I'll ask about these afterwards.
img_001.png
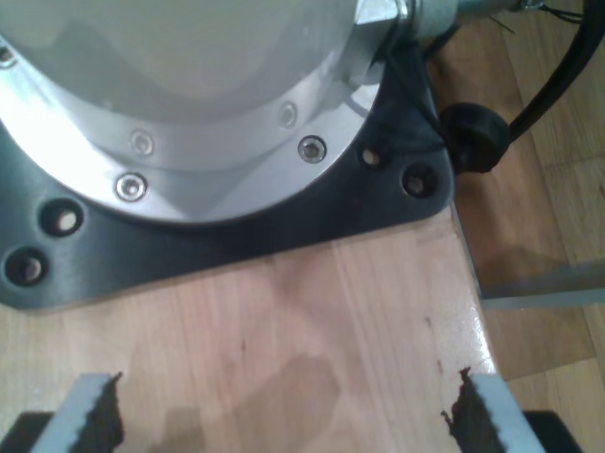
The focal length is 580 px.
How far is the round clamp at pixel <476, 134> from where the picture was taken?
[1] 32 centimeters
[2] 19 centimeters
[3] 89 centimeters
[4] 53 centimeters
2
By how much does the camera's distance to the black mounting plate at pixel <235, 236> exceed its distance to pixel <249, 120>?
4 centimeters
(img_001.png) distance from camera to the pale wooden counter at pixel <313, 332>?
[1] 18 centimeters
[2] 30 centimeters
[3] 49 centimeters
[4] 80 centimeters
1
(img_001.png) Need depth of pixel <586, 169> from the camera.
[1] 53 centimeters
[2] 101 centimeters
2
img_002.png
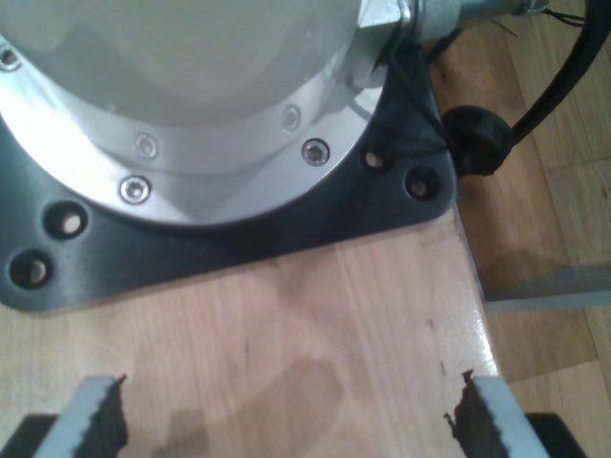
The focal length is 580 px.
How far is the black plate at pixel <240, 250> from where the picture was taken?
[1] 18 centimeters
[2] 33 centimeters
1
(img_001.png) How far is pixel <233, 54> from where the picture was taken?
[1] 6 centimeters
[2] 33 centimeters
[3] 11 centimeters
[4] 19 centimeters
3
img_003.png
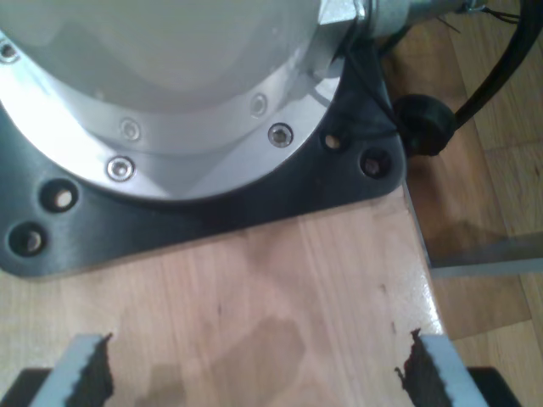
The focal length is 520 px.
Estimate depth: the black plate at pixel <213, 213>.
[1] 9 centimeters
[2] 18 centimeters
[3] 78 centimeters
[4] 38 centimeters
2
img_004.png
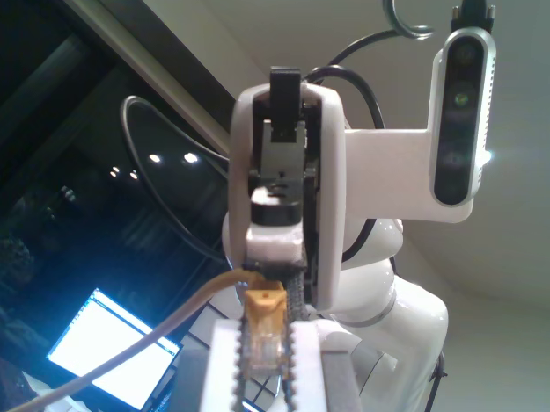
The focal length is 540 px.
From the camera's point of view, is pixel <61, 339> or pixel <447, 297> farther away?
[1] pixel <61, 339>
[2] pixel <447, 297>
2
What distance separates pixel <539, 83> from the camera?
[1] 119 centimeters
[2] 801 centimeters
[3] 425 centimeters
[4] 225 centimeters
4
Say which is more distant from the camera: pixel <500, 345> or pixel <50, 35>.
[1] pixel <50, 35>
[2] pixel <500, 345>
2
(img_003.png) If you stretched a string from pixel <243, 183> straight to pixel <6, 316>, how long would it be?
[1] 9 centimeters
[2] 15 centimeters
1
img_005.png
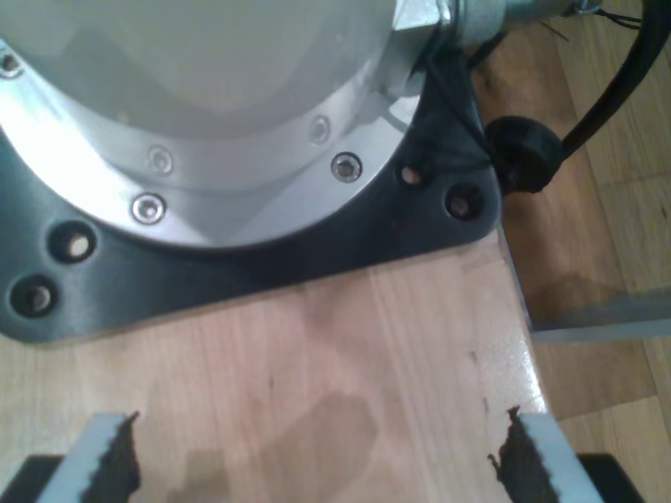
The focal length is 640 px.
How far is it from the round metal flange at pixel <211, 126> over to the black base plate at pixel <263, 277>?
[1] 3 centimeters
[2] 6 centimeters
2
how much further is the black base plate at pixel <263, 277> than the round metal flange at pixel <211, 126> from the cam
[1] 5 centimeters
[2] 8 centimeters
1
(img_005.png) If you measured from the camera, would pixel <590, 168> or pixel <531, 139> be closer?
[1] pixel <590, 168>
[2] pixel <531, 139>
2
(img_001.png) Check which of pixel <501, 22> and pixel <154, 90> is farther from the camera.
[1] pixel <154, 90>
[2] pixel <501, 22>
2
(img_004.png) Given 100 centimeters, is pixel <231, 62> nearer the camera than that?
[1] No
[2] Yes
1
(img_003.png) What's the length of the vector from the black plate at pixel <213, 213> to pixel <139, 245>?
3 centimeters
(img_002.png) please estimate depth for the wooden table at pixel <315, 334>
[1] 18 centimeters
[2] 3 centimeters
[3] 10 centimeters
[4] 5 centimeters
1
